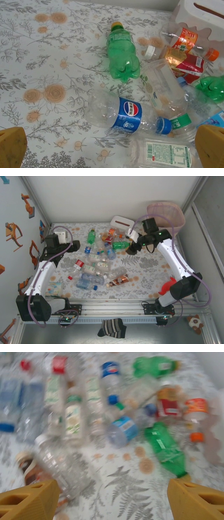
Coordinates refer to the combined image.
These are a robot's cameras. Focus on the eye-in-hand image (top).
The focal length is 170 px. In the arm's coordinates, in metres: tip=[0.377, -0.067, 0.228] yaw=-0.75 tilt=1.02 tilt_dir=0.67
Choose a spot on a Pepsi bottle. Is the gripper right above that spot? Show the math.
Pepsi bottle: pixel (122, 115)
Where the gripper would land: (81, 162)
Offset right in the picture ≈ 0.055 m
Offset up in the picture ≈ 0.064 m
Picture right, in the arm's axes = (cos(yaw), sin(yaw)) = (cos(-0.75), sin(-0.75)) = (0.732, -0.682)
Picture up, in the arm's axes = (-sin(yaw), cos(yaw)) = (0.682, 0.732)
Move = offset right * picture right + offset up * picture up = 0.055 * (0.732, -0.682) + 0.064 * (0.682, 0.732) = (0.084, 0.009) m
New position = tip + move = (0.377, -0.067) + (0.084, 0.009) = (0.461, -0.058) m
Distance to move = sqrt(0.084^2 + 0.009^2) = 0.084 m
Lined up (within 0.02 m)? 0.084 >= 0.02, so no
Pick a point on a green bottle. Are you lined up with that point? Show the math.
Green bottle: pixel (122, 52)
Where the gripper would land: (81, 162)
Offset right in the picture ≈ 0.063 m
Offset up in the picture ≈ 0.192 m
Picture right, in the arm's axes = (cos(yaw), sin(yaw)) = (cos(-0.75), sin(-0.75)) = (0.732, -0.682)
Picture up, in the arm's axes = (-sin(yaw), cos(yaw)) = (0.682, 0.732)
Move = offset right * picture right + offset up * picture up = 0.063 * (0.732, -0.682) + 0.192 * (0.682, 0.732) = (0.177, 0.098) m
New position = tip + move = (0.377, -0.067) + (0.177, 0.098) = (0.554, 0.031) m
Distance to move = sqrt(0.177^2 + 0.098^2) = 0.202 m
Lined up (within 0.02 m)? 0.202 >= 0.02, so no
